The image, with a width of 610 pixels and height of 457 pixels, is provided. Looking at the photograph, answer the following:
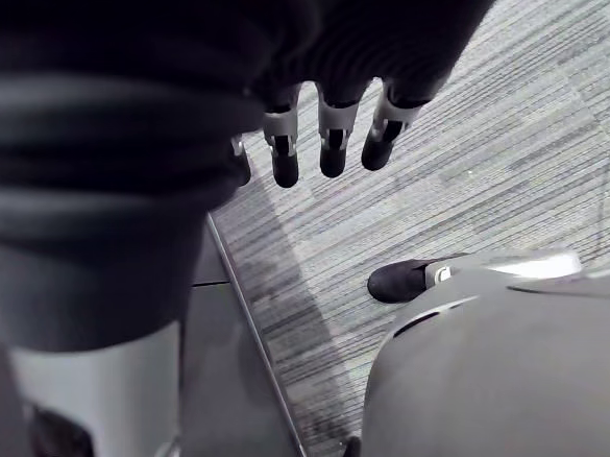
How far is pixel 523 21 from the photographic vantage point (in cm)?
59.6

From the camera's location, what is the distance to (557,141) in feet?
1.860

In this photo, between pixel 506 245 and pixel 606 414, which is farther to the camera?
pixel 506 245

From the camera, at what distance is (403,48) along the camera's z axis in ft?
0.264

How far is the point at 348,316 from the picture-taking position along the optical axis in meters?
0.646

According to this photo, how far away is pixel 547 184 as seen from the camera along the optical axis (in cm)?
56.6

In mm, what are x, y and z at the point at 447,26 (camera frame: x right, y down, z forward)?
(33, -47, 75)

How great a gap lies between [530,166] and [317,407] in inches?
24.10

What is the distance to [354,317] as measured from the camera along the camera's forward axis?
642mm

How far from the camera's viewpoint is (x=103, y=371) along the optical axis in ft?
0.201

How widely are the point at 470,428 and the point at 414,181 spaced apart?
1.917 feet

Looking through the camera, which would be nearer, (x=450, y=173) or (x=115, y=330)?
(x=115, y=330)

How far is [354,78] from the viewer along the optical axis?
0.089 m

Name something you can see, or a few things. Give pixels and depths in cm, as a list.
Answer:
- grey floor [492,130]: 59.7 cm

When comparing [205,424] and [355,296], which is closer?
[205,424]

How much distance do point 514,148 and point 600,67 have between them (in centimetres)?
18.9

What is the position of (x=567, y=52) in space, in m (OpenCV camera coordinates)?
(0.461, -0.308, 0.572)

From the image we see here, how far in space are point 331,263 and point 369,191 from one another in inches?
6.63
